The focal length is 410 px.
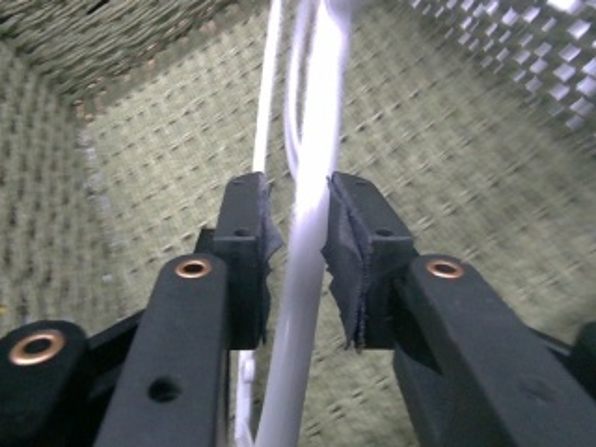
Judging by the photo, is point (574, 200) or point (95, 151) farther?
point (95, 151)

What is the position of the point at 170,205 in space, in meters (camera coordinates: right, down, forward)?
(-0.082, -0.011, 0.253)

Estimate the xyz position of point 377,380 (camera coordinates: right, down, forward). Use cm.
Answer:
(3.5, 7.0, 18.3)

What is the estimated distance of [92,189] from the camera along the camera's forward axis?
0.274 metres

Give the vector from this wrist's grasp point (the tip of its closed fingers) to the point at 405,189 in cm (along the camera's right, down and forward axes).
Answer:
(5.4, -2.0, 10.8)

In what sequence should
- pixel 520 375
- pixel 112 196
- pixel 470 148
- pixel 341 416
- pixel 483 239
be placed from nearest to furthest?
pixel 520 375
pixel 341 416
pixel 483 239
pixel 470 148
pixel 112 196

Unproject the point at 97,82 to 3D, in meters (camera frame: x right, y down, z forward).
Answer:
(-0.165, -0.116, 0.321)

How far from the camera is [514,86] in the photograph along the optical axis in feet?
0.719

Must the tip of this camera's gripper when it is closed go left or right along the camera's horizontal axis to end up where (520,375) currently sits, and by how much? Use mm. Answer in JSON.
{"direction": "right", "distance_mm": 27}

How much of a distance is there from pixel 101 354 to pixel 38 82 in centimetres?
29.7

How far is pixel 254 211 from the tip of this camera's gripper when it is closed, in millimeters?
23

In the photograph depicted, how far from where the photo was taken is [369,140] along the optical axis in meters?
0.238

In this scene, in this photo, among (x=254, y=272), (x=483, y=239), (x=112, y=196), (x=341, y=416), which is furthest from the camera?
(x=112, y=196)

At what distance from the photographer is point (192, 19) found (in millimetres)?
316

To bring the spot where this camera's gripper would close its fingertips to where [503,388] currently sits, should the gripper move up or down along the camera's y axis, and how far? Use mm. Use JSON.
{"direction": "down", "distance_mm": 19}

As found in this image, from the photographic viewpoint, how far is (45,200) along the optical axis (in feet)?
0.716

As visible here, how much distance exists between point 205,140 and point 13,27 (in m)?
0.165

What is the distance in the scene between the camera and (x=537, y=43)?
191 mm

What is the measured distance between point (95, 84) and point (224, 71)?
117 millimetres

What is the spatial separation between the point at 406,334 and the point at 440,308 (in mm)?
17

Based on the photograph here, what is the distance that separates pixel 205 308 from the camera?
66mm

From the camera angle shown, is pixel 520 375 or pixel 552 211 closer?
pixel 520 375

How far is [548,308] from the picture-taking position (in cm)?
17.9

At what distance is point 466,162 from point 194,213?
156 mm

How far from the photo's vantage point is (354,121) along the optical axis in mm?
246

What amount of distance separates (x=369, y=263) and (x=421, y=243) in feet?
0.423

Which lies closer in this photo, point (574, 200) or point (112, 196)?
point (574, 200)
